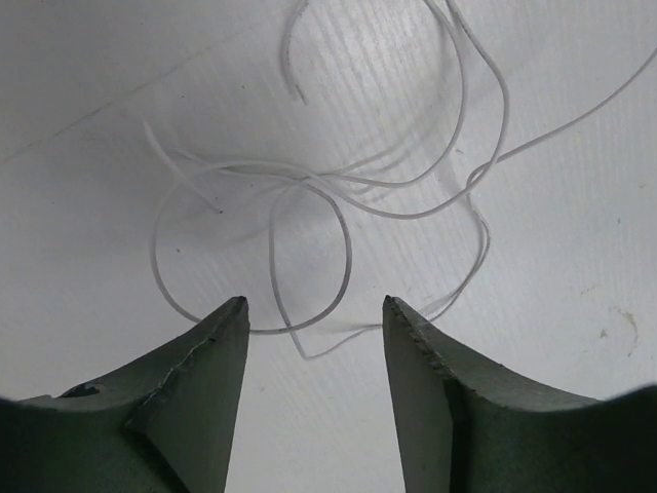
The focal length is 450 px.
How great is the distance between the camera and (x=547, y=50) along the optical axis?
163mm

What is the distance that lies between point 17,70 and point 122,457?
0.447 ft

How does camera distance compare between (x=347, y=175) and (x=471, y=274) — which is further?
(x=471, y=274)

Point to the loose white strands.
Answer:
(323,195)

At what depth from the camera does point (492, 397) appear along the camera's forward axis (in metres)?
0.07

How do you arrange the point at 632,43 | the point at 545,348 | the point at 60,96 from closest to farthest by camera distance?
the point at 60,96 < the point at 632,43 < the point at 545,348

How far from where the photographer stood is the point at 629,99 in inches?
6.97

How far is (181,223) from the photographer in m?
0.17

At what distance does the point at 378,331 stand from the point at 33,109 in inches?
6.34

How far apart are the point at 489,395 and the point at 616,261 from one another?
0.614ft

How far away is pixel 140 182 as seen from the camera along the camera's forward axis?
0.16 m

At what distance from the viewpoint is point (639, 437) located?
3.4 cm

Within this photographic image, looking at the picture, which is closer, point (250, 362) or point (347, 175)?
point (347, 175)

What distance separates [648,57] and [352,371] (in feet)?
0.59

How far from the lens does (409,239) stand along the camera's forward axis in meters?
0.19

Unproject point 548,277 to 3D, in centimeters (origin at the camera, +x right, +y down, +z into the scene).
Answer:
(10.5, 1.5, 21.2)

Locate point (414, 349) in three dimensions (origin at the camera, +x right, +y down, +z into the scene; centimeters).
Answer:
(1.9, 2.3, 9.9)

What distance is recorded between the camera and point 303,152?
0.17 meters
